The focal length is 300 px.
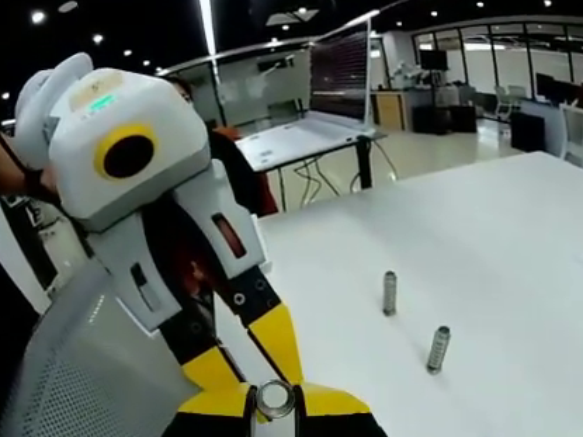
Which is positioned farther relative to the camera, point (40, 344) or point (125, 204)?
point (40, 344)

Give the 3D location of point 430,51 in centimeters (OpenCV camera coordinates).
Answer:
(247.2, -301.5, 424.9)

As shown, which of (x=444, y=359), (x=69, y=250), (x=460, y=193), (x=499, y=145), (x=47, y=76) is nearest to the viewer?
(x=47, y=76)

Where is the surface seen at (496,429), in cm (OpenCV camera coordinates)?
(18.9, 17.5, 16.5)

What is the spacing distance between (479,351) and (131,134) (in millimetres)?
347

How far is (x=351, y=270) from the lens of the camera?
428mm

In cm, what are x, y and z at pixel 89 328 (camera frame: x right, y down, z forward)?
(-19.1, 9.9, 21.9)

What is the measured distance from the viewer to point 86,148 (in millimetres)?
91

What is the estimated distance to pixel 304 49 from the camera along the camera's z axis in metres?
5.54

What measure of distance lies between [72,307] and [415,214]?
1.858 ft

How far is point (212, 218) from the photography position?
14.8 cm

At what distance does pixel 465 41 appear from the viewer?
169.14 inches

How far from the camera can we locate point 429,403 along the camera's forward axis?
0.21 m

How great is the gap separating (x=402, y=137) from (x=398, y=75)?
4.709 ft

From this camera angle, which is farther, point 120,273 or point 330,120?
point 330,120

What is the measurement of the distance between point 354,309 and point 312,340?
0.226ft

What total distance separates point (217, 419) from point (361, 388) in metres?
0.23

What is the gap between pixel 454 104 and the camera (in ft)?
14.77

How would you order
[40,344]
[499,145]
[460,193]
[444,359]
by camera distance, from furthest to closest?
[499,145], [460,193], [444,359], [40,344]

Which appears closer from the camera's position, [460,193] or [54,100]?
[54,100]

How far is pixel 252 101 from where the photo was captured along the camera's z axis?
5.95m

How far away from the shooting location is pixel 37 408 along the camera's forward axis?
119 millimetres

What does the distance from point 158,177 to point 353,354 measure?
0.26 m
